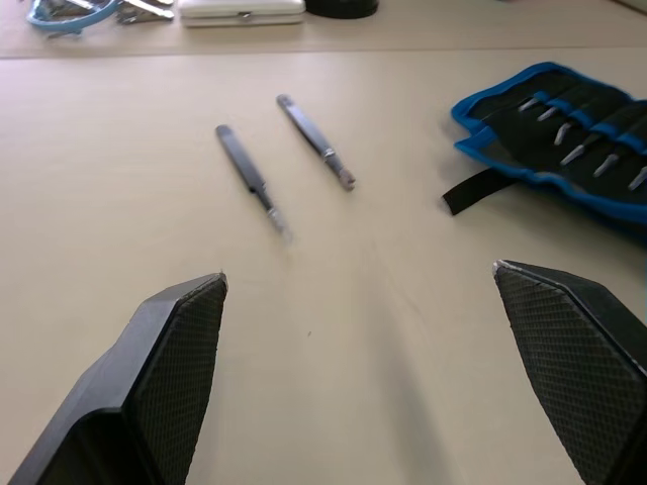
The actual distance between pixel (613, 297) and pixel (608, 325) is close to 0.9 centimeters.
Looking at pixel (608, 325) and pixel (614, 134), the camera sits closer to pixel (608, 325).
Of the pair pixel (185, 413) and pixel (273, 214), the one farther out is pixel (273, 214).
Pixel (611, 177) and pixel (126, 31) are 42.1 centimeters apart.
The estimated depth of pixel (611, 177) from the camera is 23.3 centimeters.
Pixel (185, 413) and pixel (273, 214) sit about 15.0 centimeters from each other.
